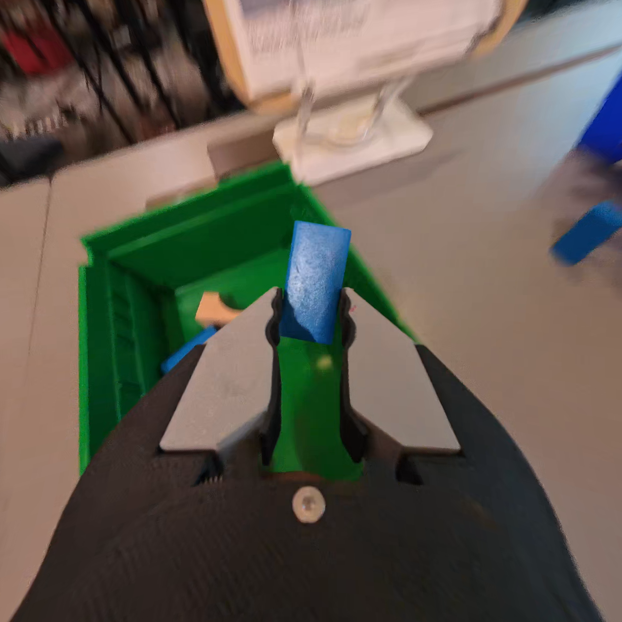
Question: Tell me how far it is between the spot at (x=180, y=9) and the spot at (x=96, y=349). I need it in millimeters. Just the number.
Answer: 1925

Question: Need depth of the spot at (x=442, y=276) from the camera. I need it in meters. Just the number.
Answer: 0.314

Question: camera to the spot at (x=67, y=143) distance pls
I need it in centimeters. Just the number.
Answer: 199.2

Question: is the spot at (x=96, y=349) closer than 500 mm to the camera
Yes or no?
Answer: Yes

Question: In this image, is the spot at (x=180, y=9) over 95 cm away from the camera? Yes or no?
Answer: Yes

